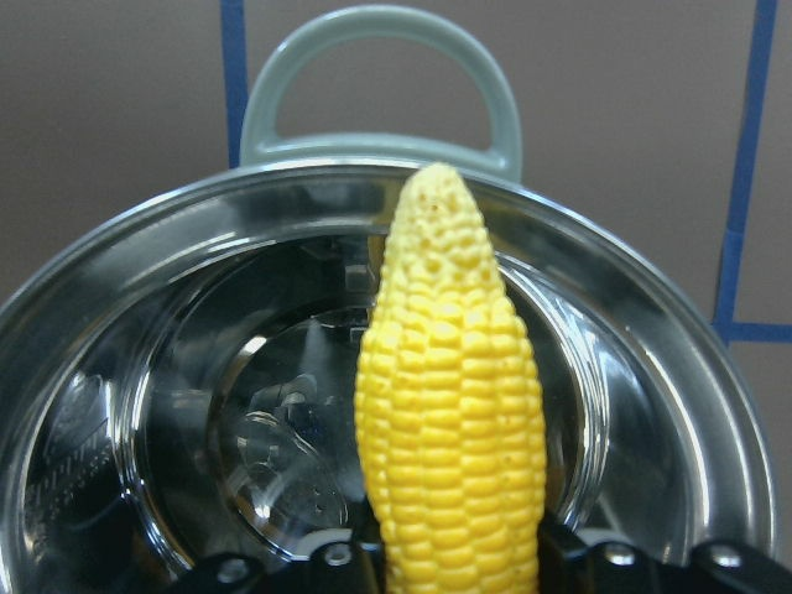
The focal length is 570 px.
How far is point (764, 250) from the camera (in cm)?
28.2
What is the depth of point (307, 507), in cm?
26.1
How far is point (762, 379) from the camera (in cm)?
29.7
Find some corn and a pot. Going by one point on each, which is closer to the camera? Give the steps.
Corn: at (449, 421), depth ≈ 11.4 cm
Pot: at (180, 352), depth ≈ 23.1 cm
Depths: 11.4 < 23.1
Answer: corn
